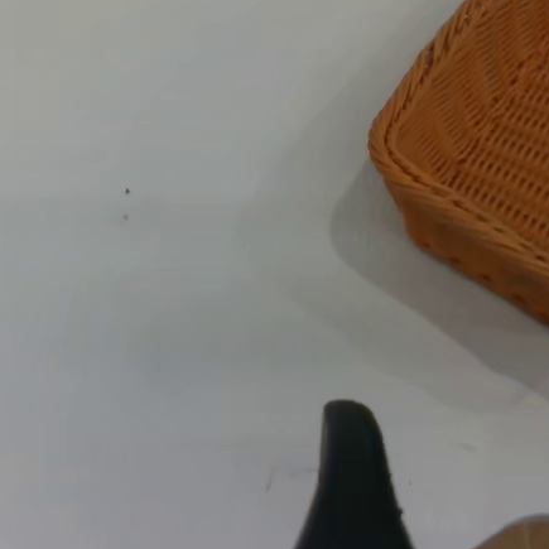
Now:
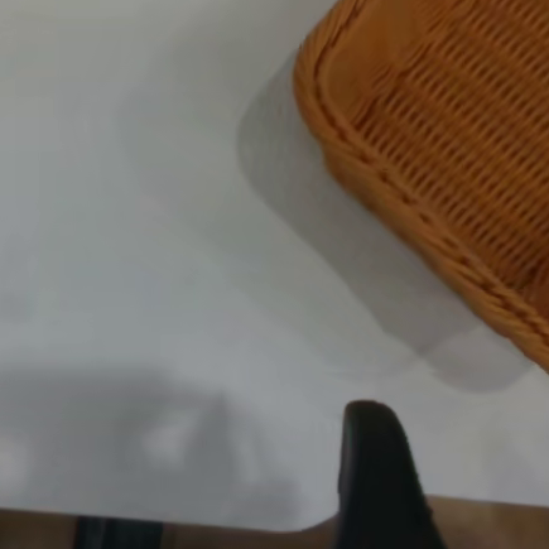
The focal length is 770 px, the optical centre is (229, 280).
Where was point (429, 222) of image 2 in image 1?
[503, 233]
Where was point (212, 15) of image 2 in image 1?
[297, 147]
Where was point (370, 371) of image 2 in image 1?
[486, 404]
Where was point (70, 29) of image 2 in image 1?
[188, 171]
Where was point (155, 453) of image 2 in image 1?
[300, 493]
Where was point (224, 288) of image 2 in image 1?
[339, 346]
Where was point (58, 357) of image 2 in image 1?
[205, 417]
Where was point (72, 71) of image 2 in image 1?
[193, 199]
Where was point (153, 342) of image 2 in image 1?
[284, 396]
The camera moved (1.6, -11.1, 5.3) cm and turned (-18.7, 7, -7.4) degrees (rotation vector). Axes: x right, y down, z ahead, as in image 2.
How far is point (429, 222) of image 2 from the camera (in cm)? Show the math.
Match in image 1: (503, 233)
Lens distortion: small
With the camera's turn undone = (503, 233) rotated by (18.7, -7, 7.4) degrees = (436, 5)
Parallax in y = 5 − 222 = -217 px
Pixels from centre = 5 − 280 = -275 px
Depth = (focal length × move down − pixels from centre × move ahead) / parallax = (770 × (-11.1) − (-275) × 5.3) / (-217) = (-8547 − (-1457.5)) / (-217) = -7089.5 / (-217) = 32.7 cm
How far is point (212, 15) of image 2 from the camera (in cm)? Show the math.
Match in image 1: (297, 147)
Lens distortion: small
With the camera's turn undone = (297, 147) rotated by (18.7, -7, 7.4) degrees = (241, -131)
Parallax in y = -131 − 15 = -146 px
Pixels from centre = -131 − 280 = -411 px
Depth = (focal length × move down − pixels from centre × move ahead) / parallax = (770 × (-11.1) − (-411) × 5.3) / (-146) = (-8547 − (-2178.3)) / (-146) = -6368.7 / (-146) = 43.6 cm
